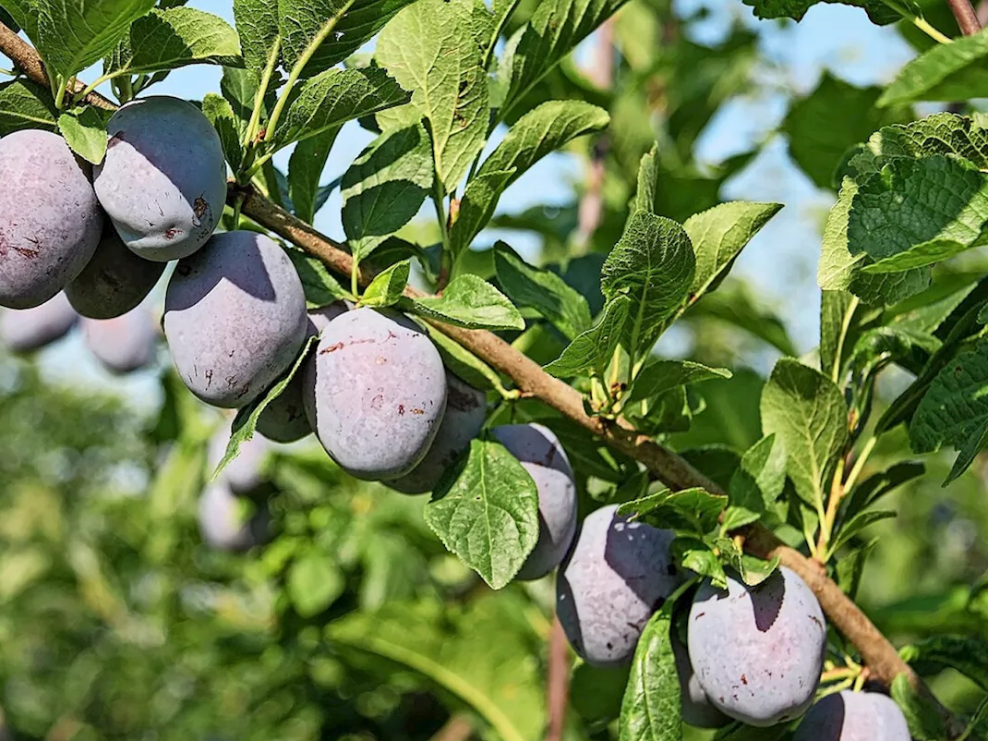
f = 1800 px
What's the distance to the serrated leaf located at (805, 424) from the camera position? Maybe 56.5cm.
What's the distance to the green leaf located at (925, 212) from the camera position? Maybe 46.8cm.
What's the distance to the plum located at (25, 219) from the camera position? Maybe 47.9cm.
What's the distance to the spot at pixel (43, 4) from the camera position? Maybe 45.8cm.
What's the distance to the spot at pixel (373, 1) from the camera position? Maybe 49.2cm.
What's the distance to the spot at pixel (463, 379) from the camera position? Maybe 55.1cm.
